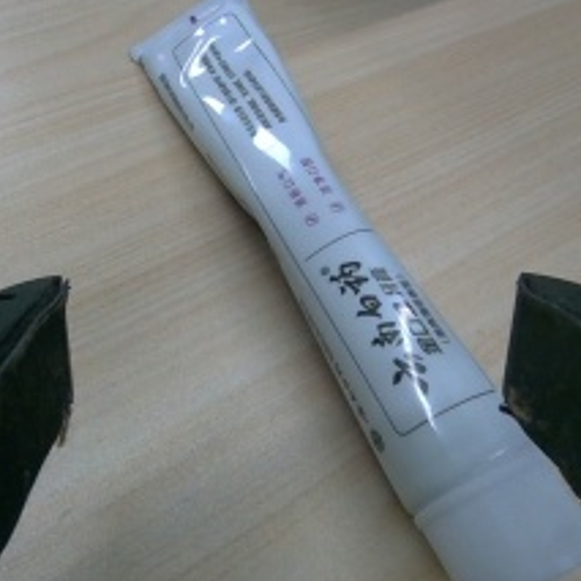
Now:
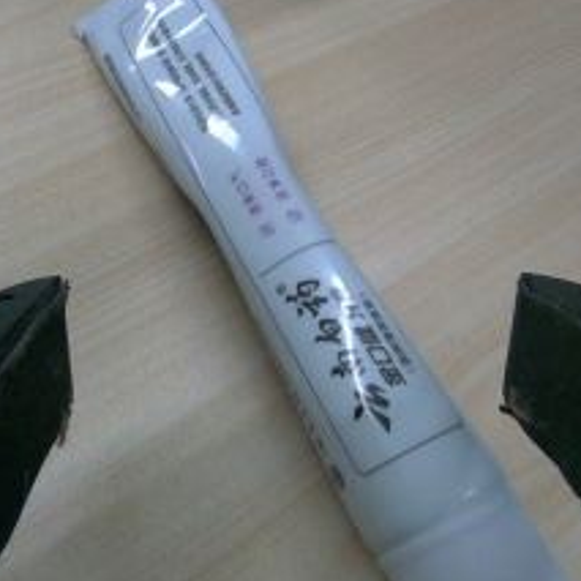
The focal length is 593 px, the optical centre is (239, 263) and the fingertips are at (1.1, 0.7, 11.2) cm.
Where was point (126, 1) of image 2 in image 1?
[179, 29]
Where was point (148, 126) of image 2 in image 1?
[200, 135]
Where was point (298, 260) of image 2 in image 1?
[340, 245]
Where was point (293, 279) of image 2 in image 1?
[336, 262]
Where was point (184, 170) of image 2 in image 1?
[233, 170]
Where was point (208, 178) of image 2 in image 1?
[256, 177]
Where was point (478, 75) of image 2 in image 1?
[505, 98]
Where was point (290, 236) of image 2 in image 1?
[333, 224]
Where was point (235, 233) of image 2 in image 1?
[282, 223]
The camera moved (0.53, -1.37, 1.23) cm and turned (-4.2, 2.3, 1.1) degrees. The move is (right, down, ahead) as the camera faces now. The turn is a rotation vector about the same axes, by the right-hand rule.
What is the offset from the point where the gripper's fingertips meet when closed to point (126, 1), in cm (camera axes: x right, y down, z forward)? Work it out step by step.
In image 1: (179, 29)
Lens distortion: small
Corrected for the turn = (179, 29) rotated by (4.2, -2.3, -1.1) degrees = (147, -23)
Disparity in y = -23 - 1 = -24 px
Pixels from centre = -23 - 263 = -286 px
Depth = (focal length * move down - pixels from centre * move ahead) / disparity = (593 * (-1.37) - (-286) * 1.23) / (-24) = (-812.41 - (-351.78)) / (-24) = -460.63 / (-24) = 19.2 cm
Right of the camera = (x - centre x) * depth / focal length = (126 - 239) * 19.2 / 593 = -3.7 cm
Down from the camera = (y - centre y) * depth / focal length = (1 - 263) * 19.2 / 593 = -8.5 cm
Offset = (right, down, depth) - fingertips = (-3.7, -8.5, 19.2) - (1.1, 0.7, 11.2) = (-4.8, -9.2, 8.0) cm
Between the fingers? no
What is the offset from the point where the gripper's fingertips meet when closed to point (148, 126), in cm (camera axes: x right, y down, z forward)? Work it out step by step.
In image 1: (200, 135)
Lens distortion: small
Corrected for the turn = (200, 135) rotated by (4.2, -2.3, -1.1) degrees = (172, 89)
Disparity in y = 89 - 126 = -37 px
Pixels from centre = 89 - 263 = -174 px
Depth = (focal length * move down - pixels from centre * move ahead) / disparity = (593 * (-1.37) - (-174) * 1.23) / (-37) = (-812.41 - (-214.02)) / (-37) = -598.39 / (-37) = 16.2 cm
Right of the camera = (x - centre x) * depth / focal length = (148 - 239) * 16.2 / 593 = -2.5 cm
Down from the camera = (y - centre y) * depth / focal length = (126 - 263) * 16.2 / 593 = -3.7 cm
Offset = (right, down, depth) - fingertips = (-2.5, -3.7, 16.2) - (1.1, 0.7, 11.2) = (-3.6, -4.4, 5.0) cm
Between the fingers? no
